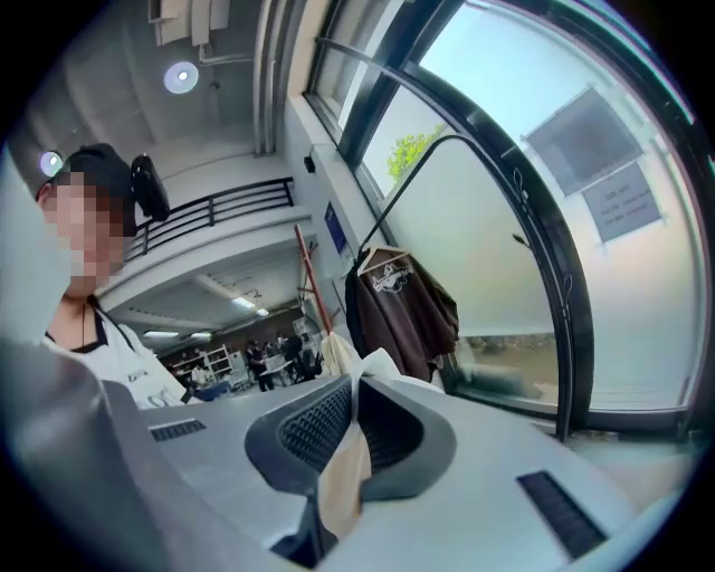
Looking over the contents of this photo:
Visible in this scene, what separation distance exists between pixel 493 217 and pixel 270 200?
2960mm

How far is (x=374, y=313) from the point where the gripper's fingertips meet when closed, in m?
0.754

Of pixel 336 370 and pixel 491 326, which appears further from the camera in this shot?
pixel 491 326

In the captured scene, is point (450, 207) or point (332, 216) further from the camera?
point (332, 216)

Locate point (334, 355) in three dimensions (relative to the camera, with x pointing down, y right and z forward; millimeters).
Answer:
(296, -105, 747)

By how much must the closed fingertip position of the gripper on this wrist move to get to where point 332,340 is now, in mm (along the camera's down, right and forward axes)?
(171, -108, 652)

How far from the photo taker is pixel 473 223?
782mm

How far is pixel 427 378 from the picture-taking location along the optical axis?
786 mm

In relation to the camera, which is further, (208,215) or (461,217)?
(208,215)

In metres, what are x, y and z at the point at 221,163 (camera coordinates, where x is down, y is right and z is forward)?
(-2.546, -2.690, 2.318)

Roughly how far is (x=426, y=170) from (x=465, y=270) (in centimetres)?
68.8

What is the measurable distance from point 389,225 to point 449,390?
1.521 metres

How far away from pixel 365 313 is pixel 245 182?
3291 mm

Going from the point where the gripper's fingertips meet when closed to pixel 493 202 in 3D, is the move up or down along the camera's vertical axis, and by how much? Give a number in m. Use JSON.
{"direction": "up", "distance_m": 0.493}

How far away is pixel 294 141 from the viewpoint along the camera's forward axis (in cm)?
183.0

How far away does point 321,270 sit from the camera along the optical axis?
107.84 inches

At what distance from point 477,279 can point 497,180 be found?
684 millimetres

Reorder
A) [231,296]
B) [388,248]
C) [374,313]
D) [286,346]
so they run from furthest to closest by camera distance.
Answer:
[231,296] > [286,346] > [388,248] > [374,313]

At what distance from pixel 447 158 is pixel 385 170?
60.5 centimetres

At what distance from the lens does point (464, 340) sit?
109.8 centimetres

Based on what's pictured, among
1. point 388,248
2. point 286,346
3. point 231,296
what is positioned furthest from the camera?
point 231,296

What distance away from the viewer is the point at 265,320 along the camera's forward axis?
4608 mm

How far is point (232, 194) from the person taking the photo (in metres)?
2.205

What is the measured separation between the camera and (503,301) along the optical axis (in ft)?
2.483

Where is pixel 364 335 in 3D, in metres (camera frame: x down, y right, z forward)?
(0.230, 0.039, 0.863)

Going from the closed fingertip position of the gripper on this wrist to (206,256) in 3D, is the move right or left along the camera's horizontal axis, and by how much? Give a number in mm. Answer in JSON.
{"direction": "left", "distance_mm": 1977}

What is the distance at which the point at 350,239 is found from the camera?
1385 millimetres
